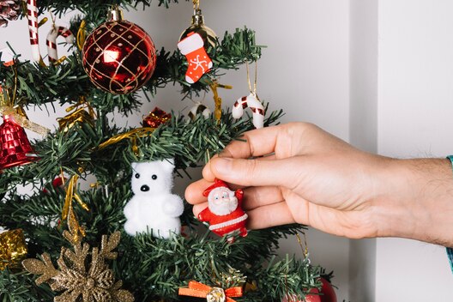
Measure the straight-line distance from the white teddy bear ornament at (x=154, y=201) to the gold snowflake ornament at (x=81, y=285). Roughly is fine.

About 8 cm

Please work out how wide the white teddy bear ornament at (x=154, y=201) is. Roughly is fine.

About 4 cm

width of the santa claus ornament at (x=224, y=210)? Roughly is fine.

About 3 cm

